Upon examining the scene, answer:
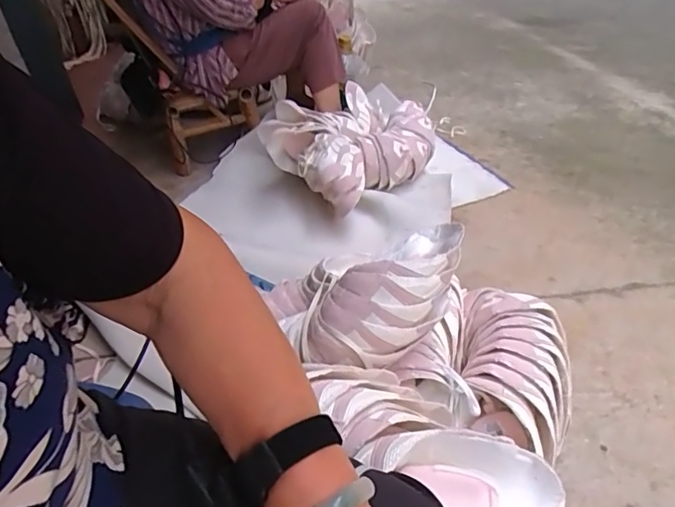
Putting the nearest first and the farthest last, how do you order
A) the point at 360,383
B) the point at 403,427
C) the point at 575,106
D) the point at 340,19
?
the point at 403,427 → the point at 360,383 → the point at 340,19 → the point at 575,106

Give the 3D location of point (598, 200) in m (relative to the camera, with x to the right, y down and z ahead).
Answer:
(0.732, -0.149, 1.406)

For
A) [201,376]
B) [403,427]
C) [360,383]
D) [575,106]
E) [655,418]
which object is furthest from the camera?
[575,106]

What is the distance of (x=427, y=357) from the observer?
0.78 m

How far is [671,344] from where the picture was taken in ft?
3.09

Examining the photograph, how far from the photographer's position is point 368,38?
1685mm

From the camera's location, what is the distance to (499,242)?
47.29 inches

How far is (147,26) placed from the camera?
1.39 metres

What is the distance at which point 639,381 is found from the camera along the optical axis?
884mm

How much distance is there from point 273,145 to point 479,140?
2.731 feet

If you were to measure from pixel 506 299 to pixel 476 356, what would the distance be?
0.13m

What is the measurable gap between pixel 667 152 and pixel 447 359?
1282 millimetres

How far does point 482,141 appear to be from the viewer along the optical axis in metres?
1.82

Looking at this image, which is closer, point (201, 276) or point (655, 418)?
point (201, 276)

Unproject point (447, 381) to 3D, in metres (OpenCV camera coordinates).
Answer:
(0.164, 0.191, 0.750)

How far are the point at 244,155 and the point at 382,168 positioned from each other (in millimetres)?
475

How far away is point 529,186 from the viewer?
4.811 ft

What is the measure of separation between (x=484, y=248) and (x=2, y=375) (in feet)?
3.59

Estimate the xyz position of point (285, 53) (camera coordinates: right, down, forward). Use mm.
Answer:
(-160, -614, 1564)

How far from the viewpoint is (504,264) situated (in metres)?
1.15

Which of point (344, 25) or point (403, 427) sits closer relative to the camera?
point (403, 427)

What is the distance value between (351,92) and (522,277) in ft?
2.57

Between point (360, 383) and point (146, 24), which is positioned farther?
point (146, 24)
